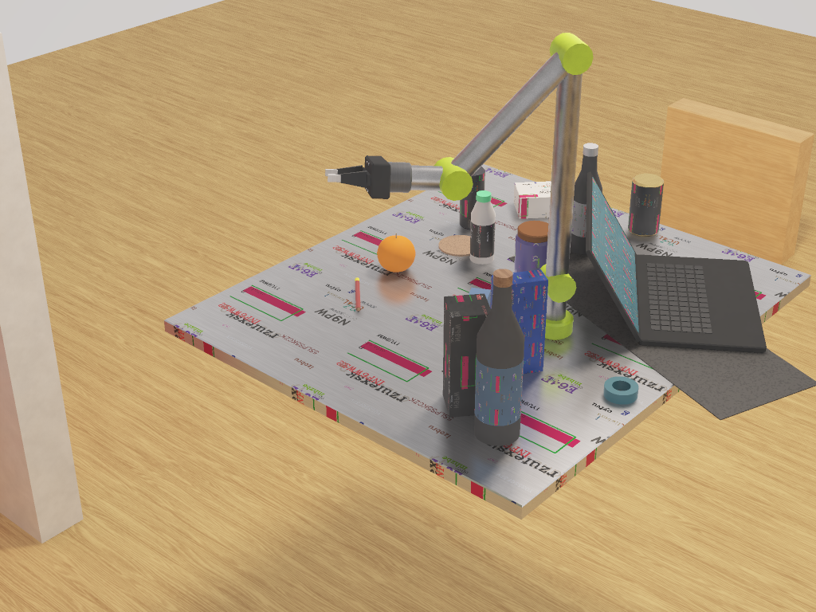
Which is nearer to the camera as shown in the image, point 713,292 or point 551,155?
point 713,292

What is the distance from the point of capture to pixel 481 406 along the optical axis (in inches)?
81.45

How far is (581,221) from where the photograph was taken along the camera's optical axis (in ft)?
8.63

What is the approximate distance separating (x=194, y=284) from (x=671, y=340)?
97.29 inches

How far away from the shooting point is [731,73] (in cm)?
630.8

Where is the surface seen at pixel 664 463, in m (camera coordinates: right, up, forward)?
(0.721, -0.441, 3.589)

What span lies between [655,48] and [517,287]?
4773 mm

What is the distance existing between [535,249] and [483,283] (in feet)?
0.53

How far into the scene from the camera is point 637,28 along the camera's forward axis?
692.5 centimetres

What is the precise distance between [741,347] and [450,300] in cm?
58.6

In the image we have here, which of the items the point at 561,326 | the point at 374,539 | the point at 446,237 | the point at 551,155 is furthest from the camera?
the point at 551,155

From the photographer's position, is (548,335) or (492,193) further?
(492,193)

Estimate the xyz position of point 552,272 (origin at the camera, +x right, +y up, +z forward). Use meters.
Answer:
(0.262, 0.060, 2.321)

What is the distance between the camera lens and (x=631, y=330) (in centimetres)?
234.2

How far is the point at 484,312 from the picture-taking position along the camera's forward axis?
2.08 m

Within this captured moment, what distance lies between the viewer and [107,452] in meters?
3.64

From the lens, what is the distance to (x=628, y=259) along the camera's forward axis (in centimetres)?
254.2
